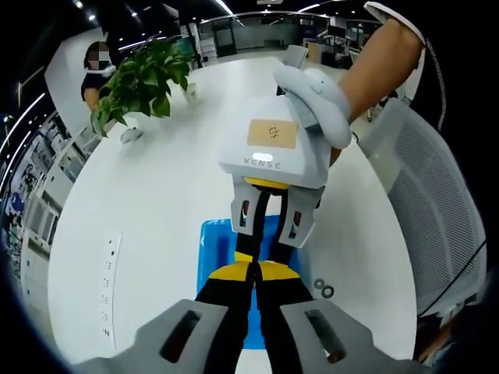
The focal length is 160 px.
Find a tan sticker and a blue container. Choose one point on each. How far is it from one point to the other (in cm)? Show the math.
Tan sticker: pixel (267, 132), depth ≈ 7.9 cm
Blue container: pixel (217, 243), depth ≈ 23.6 cm
Offset in the image plane ≈ 12.8 cm
Depth offset = 23.6 − 7.9 = 15.7 cm
Straight-line distance = √(offset in the image plane² + depth offset²) = √(12.8² + 15.7²) = 20.3 cm
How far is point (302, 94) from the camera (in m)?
0.072
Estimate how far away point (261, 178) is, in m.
0.087
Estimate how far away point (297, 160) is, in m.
0.076
